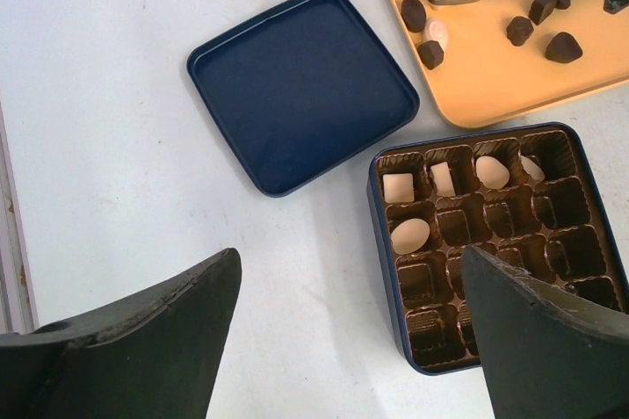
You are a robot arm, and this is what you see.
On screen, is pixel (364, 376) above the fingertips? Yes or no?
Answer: no
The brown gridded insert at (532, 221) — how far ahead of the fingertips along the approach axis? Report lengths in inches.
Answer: 4.6 inches
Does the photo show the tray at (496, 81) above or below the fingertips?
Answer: above
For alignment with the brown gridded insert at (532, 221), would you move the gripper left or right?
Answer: right
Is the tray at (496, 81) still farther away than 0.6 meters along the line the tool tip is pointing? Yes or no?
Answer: no
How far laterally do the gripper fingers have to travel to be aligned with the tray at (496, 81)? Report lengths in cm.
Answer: 15.2 centimeters to the right
